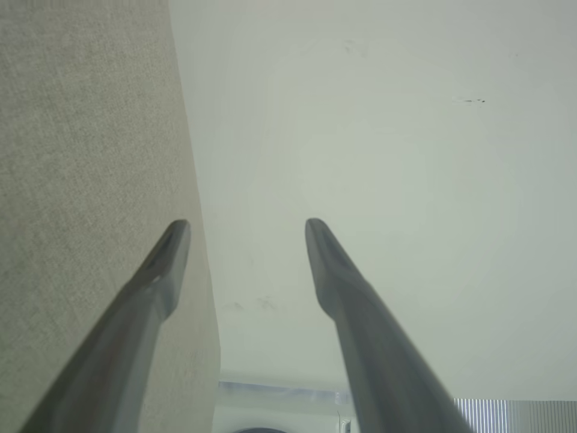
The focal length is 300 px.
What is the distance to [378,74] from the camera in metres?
0.56

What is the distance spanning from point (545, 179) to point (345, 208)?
0.44 metres

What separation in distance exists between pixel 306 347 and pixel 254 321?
0.23m

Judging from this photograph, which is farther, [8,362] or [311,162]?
[311,162]

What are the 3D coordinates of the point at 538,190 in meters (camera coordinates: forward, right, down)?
(0.700, 0.565, -0.059)

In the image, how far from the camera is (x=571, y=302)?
903 millimetres

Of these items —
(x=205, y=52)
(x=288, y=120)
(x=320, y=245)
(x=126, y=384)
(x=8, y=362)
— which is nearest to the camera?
(x=126, y=384)

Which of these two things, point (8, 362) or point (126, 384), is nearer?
point (126, 384)

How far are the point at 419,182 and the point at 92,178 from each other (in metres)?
0.67

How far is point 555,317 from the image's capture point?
3.112 ft

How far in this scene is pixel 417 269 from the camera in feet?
2.78

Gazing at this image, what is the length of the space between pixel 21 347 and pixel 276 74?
549mm

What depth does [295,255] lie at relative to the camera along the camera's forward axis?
825 millimetres

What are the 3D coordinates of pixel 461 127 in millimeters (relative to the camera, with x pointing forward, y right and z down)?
(618, 349, -181)

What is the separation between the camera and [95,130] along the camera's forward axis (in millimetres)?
175

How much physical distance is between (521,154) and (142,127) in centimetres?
74.3

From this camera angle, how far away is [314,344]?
3.517 ft

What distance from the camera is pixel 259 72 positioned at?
21.57 inches

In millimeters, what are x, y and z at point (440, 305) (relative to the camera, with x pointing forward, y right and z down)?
(930, 453, 266)

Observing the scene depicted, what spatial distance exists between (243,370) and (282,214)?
733 mm

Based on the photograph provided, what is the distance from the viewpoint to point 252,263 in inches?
33.29

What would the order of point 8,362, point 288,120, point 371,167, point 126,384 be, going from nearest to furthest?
1. point 126,384
2. point 8,362
3. point 288,120
4. point 371,167

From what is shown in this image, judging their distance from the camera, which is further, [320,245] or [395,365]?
[320,245]
